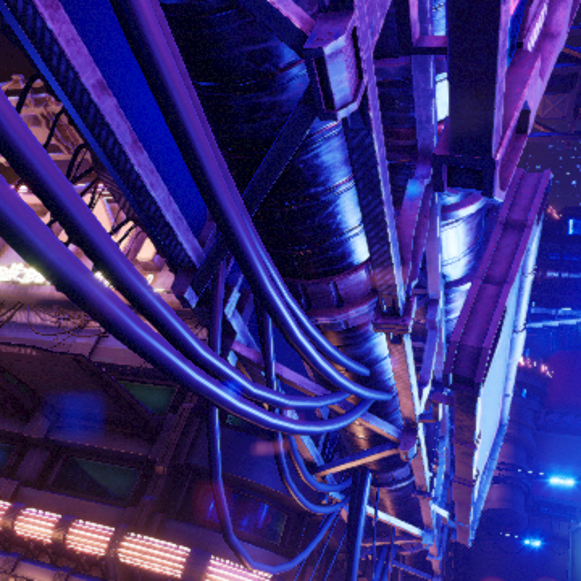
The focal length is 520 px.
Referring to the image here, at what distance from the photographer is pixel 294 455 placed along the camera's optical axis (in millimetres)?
7001

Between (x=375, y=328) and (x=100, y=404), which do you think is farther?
(x=100, y=404)

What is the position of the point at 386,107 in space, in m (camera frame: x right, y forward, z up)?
(1.12, 6.25, 2.01)

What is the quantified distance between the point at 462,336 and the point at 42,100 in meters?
22.9

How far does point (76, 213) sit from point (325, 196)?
247 cm

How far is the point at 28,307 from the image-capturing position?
20.7 metres

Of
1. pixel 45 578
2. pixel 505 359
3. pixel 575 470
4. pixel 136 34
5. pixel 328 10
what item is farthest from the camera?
pixel 575 470

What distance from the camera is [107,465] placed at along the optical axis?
16376 mm

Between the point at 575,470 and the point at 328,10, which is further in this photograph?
the point at 575,470

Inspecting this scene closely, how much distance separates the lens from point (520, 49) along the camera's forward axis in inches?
145

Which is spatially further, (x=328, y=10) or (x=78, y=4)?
(x=78, y=4)

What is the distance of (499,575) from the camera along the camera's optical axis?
28.3m

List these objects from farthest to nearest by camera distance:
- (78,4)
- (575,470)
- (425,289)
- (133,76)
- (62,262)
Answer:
1. (575,470)
2. (425,289)
3. (133,76)
4. (78,4)
5. (62,262)

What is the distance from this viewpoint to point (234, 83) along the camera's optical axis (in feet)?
11.9

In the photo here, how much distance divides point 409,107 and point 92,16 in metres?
3.26

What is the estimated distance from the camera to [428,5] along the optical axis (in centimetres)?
491

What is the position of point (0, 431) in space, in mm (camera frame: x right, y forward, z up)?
(-9927, 17820, -4984)

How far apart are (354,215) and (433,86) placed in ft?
6.09

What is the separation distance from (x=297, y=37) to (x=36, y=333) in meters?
19.4

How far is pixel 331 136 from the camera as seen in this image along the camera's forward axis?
3.99 m

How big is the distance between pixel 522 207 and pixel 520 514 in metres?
26.8

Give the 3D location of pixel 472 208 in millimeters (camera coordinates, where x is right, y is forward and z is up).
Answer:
(2405, 6924, 1013)

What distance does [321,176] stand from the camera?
4.17m
